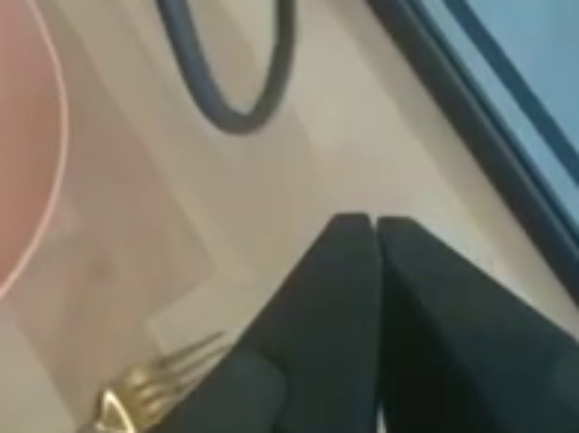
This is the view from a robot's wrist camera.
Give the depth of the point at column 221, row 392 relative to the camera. 6.5 cm
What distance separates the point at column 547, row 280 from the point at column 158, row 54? 25.9 cm
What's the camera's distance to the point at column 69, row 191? 43.1 cm
